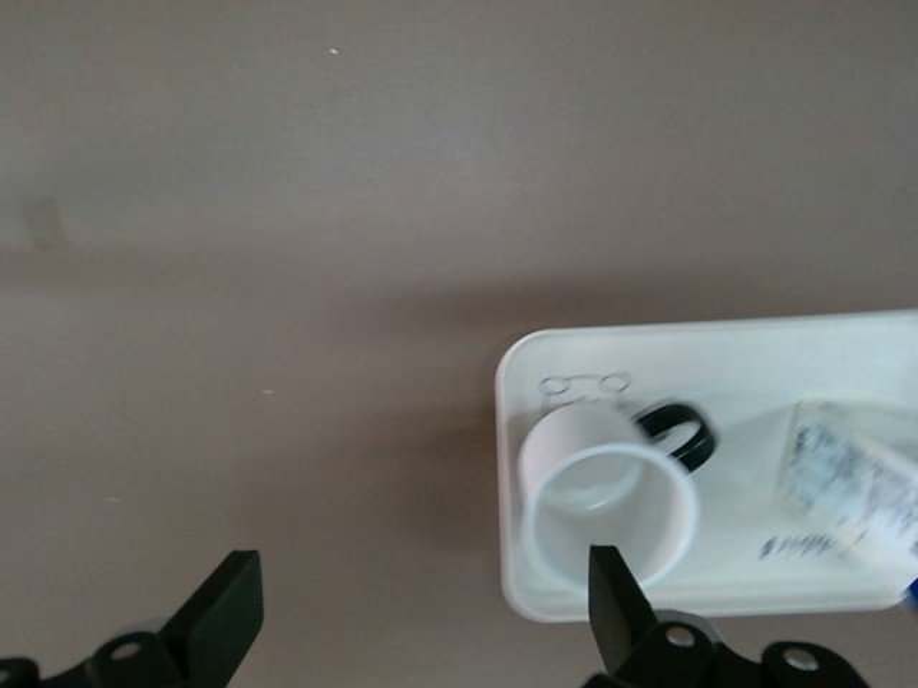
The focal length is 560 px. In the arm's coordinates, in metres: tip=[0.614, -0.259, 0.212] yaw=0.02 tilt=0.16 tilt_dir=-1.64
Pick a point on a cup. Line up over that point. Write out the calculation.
Cup: at (597, 480)
Going straight down, the gripper lands at: (452, 362)
Offset right in the picture ≈ 0.100 m
Offset up in the picture ≈ -0.087 m
Picture right, in the arm's axes = (cos(yaw), sin(yaw)) = (cos(0.02), sin(0.02)) = (1.000, 0.020)
Picture up, in the arm's axes = (-sin(yaw), cos(yaw)) = (-0.020, 1.000)
Move = offset right * picture right + offset up * picture up = 0.100 * (1.000, 0.020) + (-0.087) * (-0.020, 1.000) = (0.102, -0.085) m
Goal = tip + move = (0.614, -0.259) + (0.102, -0.085) = (0.716, -0.344) m
Length of the move = sqrt(0.102^2 + (-0.085)^2) = 0.133 m
Lined up to begin with (within 0.02 m)? 0.133 >= 0.02, so no
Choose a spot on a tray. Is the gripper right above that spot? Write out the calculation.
Tray: at (756, 559)
Going straight down, the gripper lands at: (452, 362)
Offset right in the picture ≈ 0.222 m
Offset up in the picture ≈ -0.154 m
Picture right, in the arm's axes = (cos(yaw), sin(yaw)) = (cos(0.02), sin(0.02)) = (1.000, 0.020)
Picture up, in the arm's axes = (-sin(yaw), cos(yaw)) = (-0.020, 1.000)
Move = offset right * picture right + offset up * picture up = 0.222 * (1.000, 0.020) + (-0.154) * (-0.020, 1.000) = (0.225, -0.150) m
Goal = tip + move = (0.614, -0.259) + (0.225, -0.150) = (0.839, -0.409) m
Length of the move = sqrt(0.225^2 + (-0.150)^2) = 0.270 m
Lined up (within 0.02 m)? 0.270 >= 0.02, so no
